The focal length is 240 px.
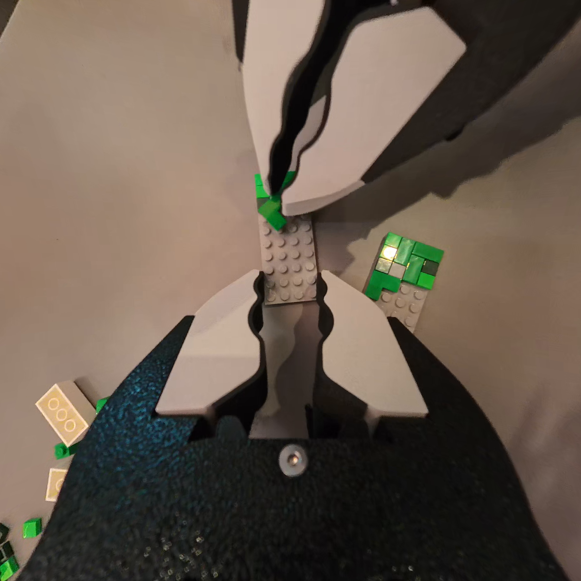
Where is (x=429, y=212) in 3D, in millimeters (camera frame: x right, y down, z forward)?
(83, -47, 147)

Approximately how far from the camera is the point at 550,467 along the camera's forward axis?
0.407 ft

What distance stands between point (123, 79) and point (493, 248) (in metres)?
0.273

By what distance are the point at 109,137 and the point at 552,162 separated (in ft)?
0.936

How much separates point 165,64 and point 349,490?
0.852ft

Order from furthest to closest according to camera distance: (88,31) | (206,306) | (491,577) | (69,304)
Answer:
(88,31), (69,304), (206,306), (491,577)

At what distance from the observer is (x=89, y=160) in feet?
0.560

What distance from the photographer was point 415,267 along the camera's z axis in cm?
13.7

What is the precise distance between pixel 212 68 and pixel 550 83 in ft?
0.715

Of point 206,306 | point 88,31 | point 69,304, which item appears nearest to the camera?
point 206,306

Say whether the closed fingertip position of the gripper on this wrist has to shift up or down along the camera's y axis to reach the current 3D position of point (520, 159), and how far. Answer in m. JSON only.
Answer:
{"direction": "up", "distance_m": 0.069}

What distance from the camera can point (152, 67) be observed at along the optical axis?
17.6cm

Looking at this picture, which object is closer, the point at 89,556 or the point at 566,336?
the point at 89,556

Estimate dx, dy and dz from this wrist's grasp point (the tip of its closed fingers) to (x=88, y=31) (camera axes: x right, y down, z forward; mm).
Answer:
(-154, -188, 41)

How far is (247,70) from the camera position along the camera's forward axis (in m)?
0.090

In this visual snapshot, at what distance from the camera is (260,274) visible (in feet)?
0.396

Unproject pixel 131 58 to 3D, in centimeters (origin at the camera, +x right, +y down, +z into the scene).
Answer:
(-11.7, -17.0, 17.9)

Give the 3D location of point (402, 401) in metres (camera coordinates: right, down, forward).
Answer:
(0.030, 0.030, 0.065)

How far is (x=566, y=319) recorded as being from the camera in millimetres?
133

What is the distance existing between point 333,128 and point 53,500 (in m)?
0.226

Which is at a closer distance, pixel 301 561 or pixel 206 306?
pixel 301 561

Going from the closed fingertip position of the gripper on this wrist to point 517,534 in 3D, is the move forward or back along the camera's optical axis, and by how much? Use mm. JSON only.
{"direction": "back", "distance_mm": 100}

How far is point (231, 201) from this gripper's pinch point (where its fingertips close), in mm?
64

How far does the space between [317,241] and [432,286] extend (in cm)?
7.1

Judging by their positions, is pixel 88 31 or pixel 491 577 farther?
pixel 88 31

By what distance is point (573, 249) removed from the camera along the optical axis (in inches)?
5.39

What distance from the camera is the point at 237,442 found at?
0.052 m
